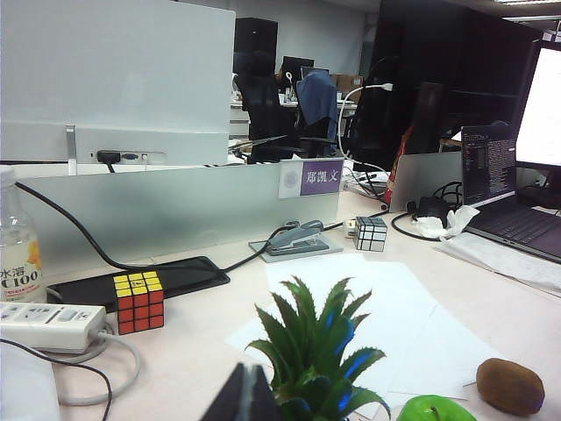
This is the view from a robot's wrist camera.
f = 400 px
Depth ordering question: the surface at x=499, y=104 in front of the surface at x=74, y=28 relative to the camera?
No
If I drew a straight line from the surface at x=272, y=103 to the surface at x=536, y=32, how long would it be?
1.558m
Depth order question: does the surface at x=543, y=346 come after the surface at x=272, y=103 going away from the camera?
No
